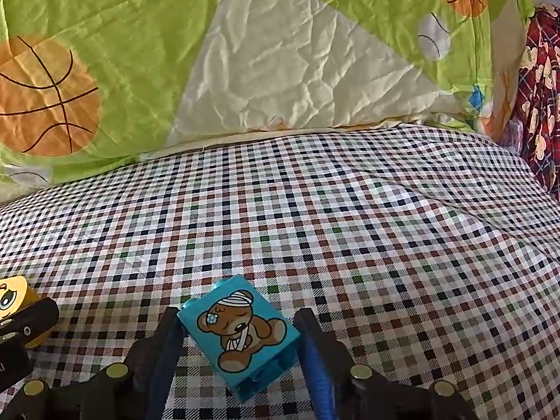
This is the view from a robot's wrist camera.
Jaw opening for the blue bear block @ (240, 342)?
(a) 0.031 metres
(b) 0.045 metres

a

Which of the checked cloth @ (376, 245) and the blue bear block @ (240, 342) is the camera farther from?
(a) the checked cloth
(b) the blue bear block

a

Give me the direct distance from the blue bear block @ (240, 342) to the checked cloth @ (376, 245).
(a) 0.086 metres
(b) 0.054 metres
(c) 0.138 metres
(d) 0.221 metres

c

